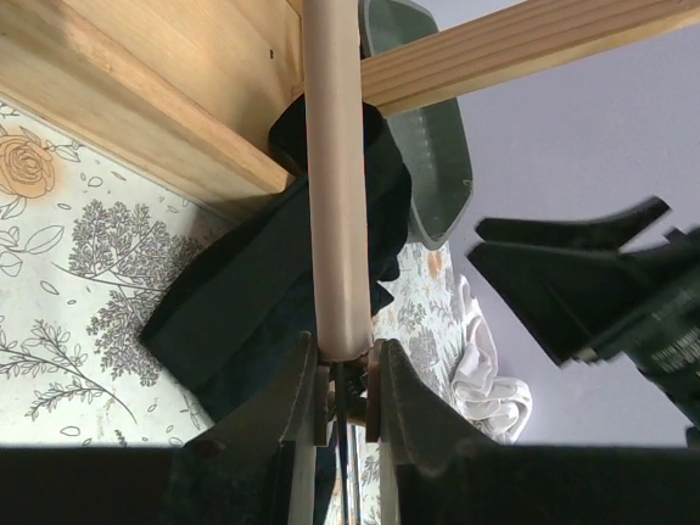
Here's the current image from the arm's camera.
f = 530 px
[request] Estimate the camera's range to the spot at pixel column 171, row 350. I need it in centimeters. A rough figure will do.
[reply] That's 26 centimeters.
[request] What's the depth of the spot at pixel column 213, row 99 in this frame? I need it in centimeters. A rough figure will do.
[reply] The camera is 33 centimeters from the spot at pixel column 213, row 99.
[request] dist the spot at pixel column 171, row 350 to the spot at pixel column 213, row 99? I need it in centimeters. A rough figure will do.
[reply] Roughly 16 centimeters in a straight line.
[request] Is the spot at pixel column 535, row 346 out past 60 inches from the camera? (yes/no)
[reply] no
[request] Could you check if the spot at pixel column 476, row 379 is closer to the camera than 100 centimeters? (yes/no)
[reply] yes
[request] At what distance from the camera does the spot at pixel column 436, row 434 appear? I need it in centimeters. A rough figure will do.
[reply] Depth: 8 centimeters.
